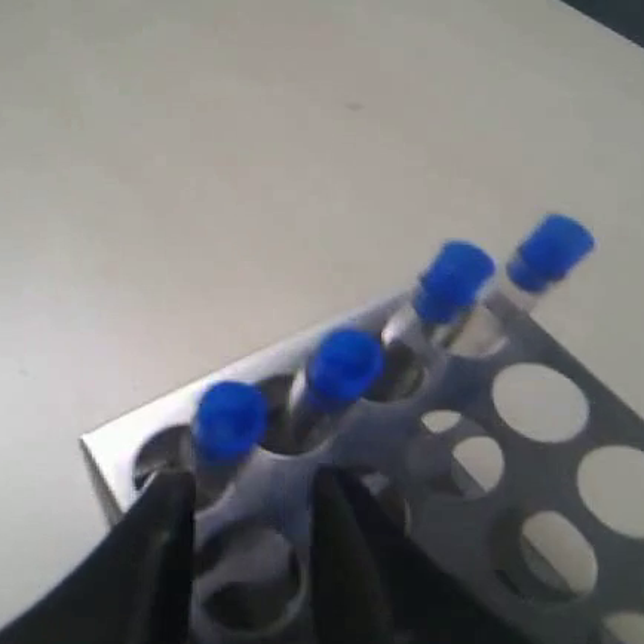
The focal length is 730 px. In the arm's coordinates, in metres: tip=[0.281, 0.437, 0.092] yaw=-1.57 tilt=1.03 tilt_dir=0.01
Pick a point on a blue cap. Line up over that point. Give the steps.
Blue cap: pixel (560, 244)
Going straight down, the gripper lands at: (252, 579)
Gap right in the picture: about 0.063 m
Gap up in the picture: about 0.061 m
Picture right, in the arm's axes = (cos(yaw), sin(yaw)) = (cos(-1.57), sin(-1.57)) = (0.001, -1.000)
Picture up, in the arm's axes = (-sin(yaw), cos(yaw)) = (1.000, 0.001)
Move = gap right * picture right + gap up * picture up = 0.063 * (0.001, -1.000) + 0.061 * (1.000, 0.001) = (0.061, -0.063) m
Goal = tip + move = (0.281, 0.437) + (0.061, -0.063) = (0.342, 0.374) m
Distance to move = sqrt(0.061^2 + (-0.063)^2) = 0.088 m
Already lined up (within 0.02 m)? 0.088 >= 0.02, so no
